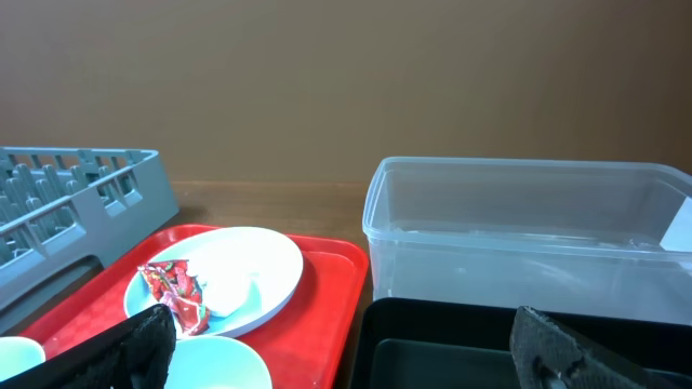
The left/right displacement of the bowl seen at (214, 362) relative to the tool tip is 10 cm to the left.
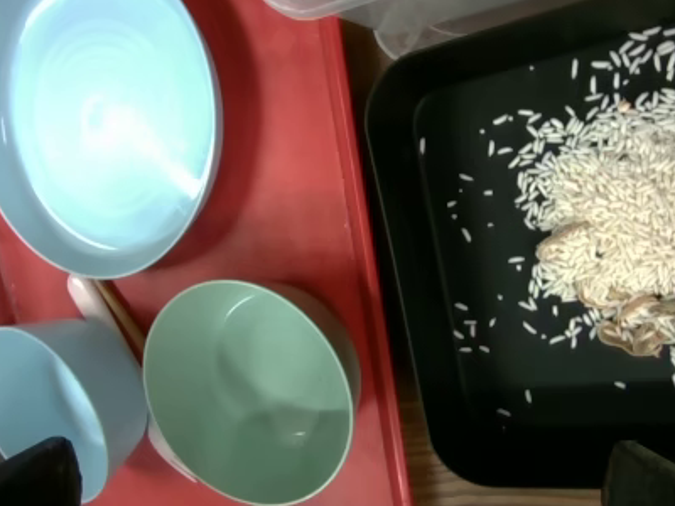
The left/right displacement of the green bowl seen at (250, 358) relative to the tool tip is 5 cm to the left.
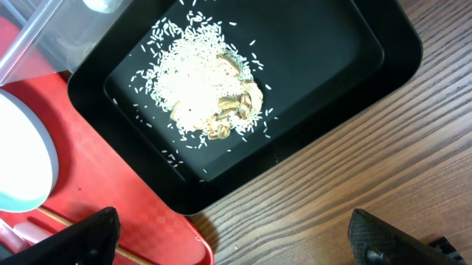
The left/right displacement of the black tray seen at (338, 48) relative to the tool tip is 9 cm to the right.
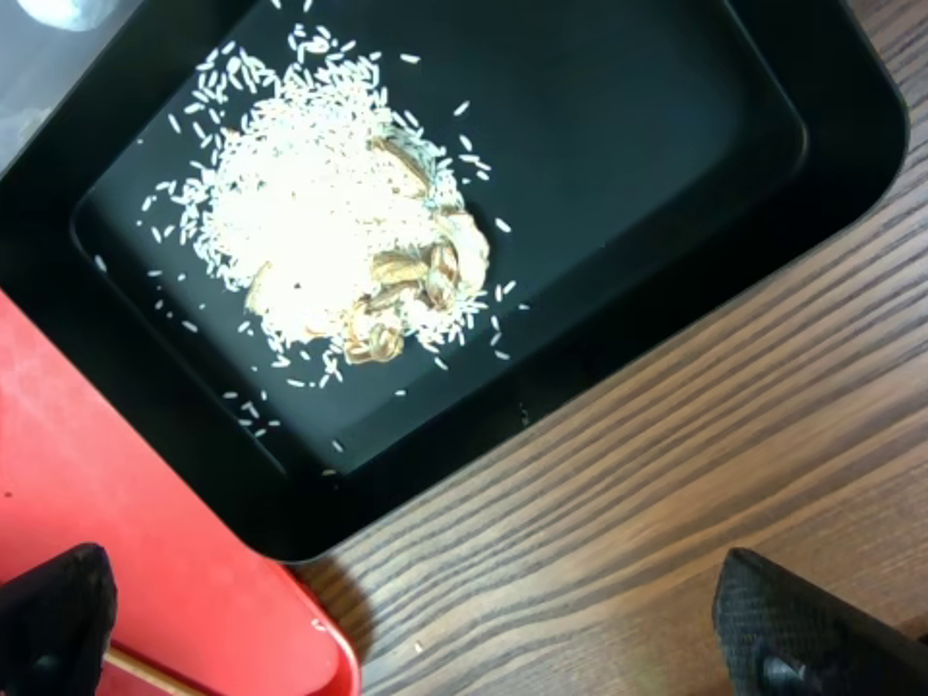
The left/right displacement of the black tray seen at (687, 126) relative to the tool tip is 9 cm to the right.
